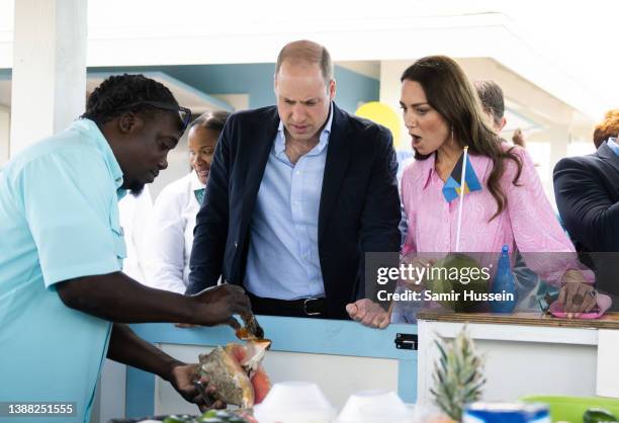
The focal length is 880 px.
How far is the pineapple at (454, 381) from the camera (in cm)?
152.9
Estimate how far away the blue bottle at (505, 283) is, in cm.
245.7
